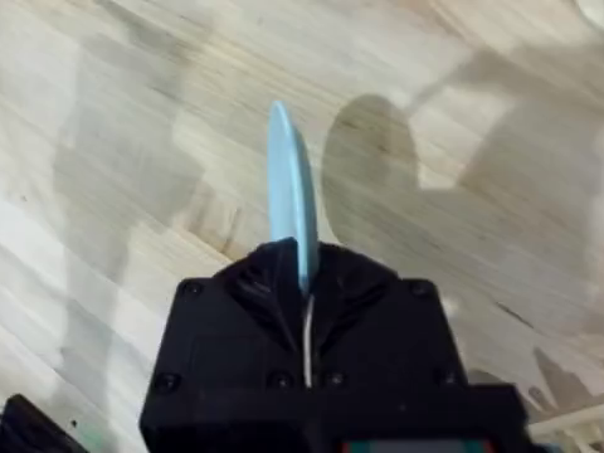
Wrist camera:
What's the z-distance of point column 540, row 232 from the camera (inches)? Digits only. 11.9
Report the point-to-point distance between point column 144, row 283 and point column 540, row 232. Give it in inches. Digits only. 13.0
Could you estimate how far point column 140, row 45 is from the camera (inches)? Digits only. 14.9
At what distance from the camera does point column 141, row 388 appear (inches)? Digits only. 17.8
